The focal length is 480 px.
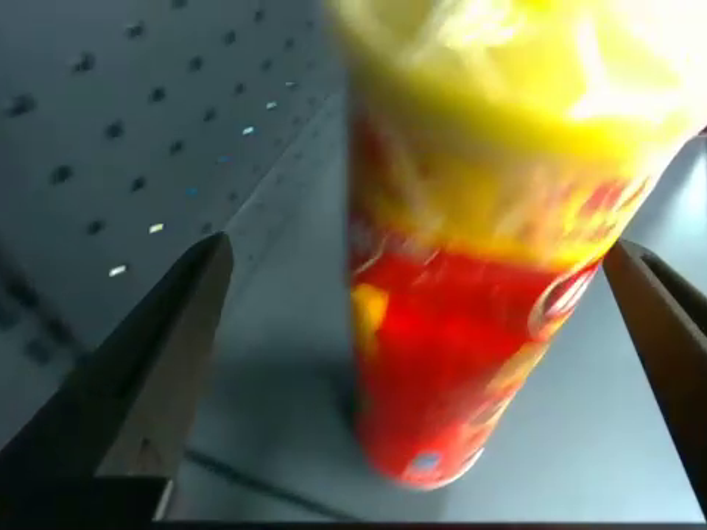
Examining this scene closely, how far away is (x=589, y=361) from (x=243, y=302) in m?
0.20

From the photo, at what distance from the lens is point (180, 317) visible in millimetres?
96

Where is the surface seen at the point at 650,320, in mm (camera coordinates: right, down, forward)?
(65, 12, 101)

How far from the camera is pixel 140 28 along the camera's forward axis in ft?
0.64

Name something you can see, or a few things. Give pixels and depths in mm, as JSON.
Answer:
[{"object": "can", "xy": [489, 295], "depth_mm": 114}]

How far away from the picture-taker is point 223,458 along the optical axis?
9.50 inches

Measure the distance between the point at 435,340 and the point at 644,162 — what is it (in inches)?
2.77

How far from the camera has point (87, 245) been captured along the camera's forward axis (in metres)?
0.20

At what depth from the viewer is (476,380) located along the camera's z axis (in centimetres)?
14.5

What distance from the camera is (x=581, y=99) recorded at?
7.6 cm

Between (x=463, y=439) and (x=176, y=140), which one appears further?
(x=176, y=140)

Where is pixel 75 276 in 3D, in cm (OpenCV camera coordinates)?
(-10.7, 0.5, 19.6)

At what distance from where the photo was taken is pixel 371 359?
15.9cm

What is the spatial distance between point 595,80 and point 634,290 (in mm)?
54

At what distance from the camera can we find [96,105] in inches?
7.33

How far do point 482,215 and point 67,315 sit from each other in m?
0.17

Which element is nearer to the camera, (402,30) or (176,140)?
(402,30)

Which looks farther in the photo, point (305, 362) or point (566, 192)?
point (305, 362)
